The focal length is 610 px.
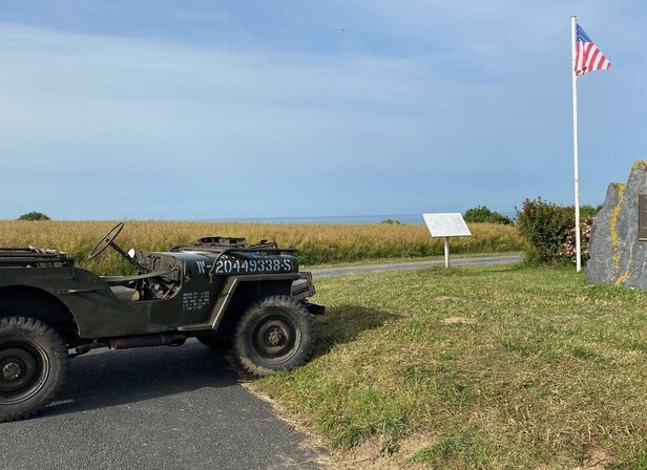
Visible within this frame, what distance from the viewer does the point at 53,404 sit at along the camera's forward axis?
5.41 metres

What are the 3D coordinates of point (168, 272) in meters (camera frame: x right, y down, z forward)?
(-1.44, 0.35, 5.78)

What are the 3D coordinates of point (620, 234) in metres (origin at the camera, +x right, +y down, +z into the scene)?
(5.02, -0.01, 10.13)

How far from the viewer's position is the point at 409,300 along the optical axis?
898cm

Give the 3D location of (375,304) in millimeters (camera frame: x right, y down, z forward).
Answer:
(752, 1006, 8802)

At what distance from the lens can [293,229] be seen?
2906 cm

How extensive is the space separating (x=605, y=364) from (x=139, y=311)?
414cm

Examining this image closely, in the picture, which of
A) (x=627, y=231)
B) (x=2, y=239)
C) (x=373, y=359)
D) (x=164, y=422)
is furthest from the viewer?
(x=2, y=239)

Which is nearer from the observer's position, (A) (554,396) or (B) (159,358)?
(A) (554,396)

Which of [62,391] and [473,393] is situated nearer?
[473,393]

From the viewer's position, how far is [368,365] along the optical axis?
569 centimetres

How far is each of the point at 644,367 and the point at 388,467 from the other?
2.69m

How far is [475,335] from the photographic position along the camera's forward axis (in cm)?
650

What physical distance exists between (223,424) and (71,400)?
1566mm

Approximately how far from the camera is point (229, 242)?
23.5 feet

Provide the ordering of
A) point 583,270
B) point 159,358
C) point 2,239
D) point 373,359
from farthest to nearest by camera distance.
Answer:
point 2,239, point 583,270, point 159,358, point 373,359

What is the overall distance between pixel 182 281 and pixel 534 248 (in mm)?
12310

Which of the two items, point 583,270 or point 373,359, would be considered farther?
point 583,270

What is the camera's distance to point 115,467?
4110mm

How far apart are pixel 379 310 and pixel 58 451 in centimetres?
477

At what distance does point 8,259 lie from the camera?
5.15 metres

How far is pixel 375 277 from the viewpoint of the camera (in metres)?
13.8

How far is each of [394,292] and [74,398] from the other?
5.55m
